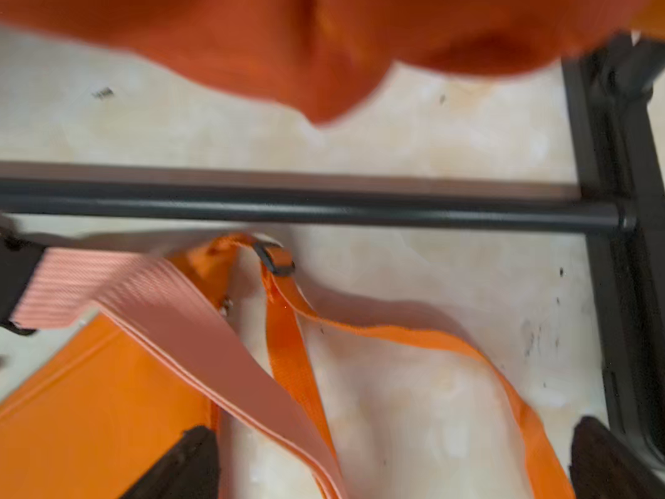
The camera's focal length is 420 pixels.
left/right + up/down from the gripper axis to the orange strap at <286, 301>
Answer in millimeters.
63 to the left, 52 down
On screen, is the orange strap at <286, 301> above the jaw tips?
yes
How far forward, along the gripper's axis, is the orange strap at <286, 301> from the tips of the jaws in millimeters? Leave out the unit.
115
